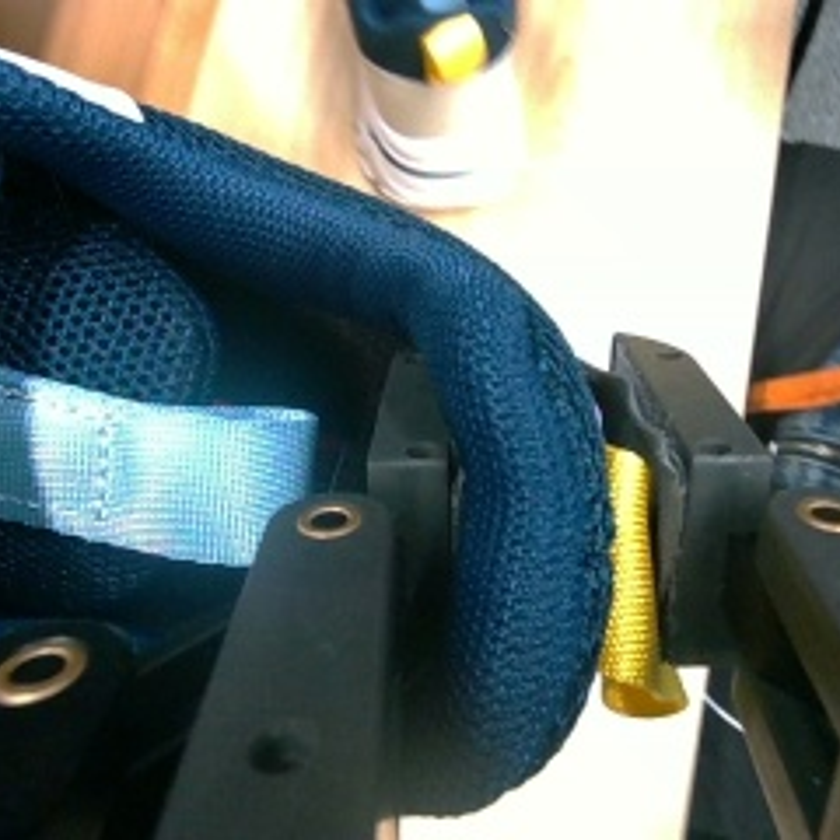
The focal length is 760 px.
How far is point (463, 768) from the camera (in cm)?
7.7
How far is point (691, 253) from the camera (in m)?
0.389
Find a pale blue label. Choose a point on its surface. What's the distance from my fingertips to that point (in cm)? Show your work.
Where the fingertips would meet: at (520, 387), depth: about 10.8 cm
Pale blue label: at (92, 460), depth: about 10.3 cm
Forward = object depth - fingertip depth = 10.3 - 10.8 = -0.5 cm
Right of the fingertips: about -5.8 cm
Down from the fingertips: about 1.0 cm
Total distance = sqrt(forward^2 + right^2 + down^2) = sqrt((-0.5)^2 + (-5.8)^2 + 1.0^2) = 5.9 cm
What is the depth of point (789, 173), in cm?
47.3
